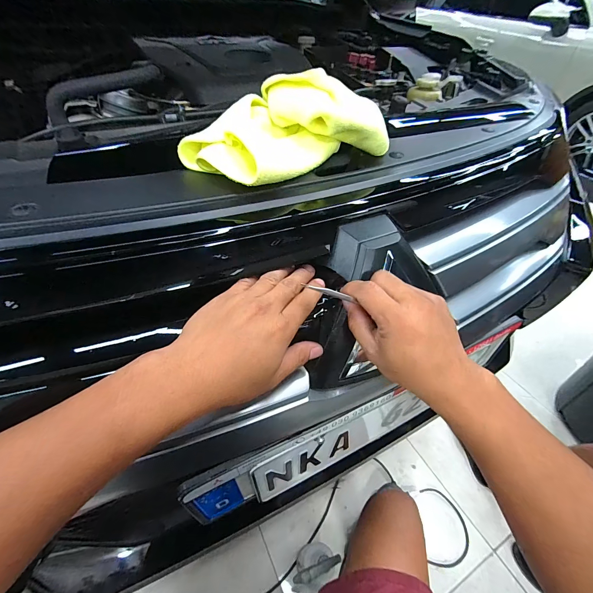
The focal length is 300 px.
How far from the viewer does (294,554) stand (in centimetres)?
86.4

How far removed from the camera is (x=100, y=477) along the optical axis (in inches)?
7.16

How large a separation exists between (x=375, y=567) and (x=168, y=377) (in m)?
0.525

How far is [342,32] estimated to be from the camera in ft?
3.447

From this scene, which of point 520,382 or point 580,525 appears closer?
point 580,525

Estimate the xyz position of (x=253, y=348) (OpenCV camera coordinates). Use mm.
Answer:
(-33, 40, 226)

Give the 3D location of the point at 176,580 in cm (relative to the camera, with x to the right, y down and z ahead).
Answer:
(-33.3, 78.6, 81.8)

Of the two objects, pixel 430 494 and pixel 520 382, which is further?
pixel 520 382

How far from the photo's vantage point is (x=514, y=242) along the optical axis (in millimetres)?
518

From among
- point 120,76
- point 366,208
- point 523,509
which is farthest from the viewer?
point 120,76

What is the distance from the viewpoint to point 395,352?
23.8 cm

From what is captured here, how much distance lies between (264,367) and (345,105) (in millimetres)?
315

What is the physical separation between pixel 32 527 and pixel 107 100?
2.215ft

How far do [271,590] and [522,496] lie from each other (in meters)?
0.919

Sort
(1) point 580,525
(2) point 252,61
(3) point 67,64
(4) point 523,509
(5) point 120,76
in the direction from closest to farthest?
(1) point 580,525
(4) point 523,509
(5) point 120,76
(2) point 252,61
(3) point 67,64

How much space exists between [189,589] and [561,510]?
1013 millimetres

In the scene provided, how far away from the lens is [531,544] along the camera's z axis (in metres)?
0.228

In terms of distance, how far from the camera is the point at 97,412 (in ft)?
0.605

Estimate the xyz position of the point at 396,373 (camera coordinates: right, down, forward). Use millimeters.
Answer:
(85, 65, 251)

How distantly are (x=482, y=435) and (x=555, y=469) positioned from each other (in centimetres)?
5.2

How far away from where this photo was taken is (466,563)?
33.11 inches

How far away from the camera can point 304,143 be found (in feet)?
1.164

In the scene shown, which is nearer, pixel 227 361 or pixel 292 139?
pixel 227 361
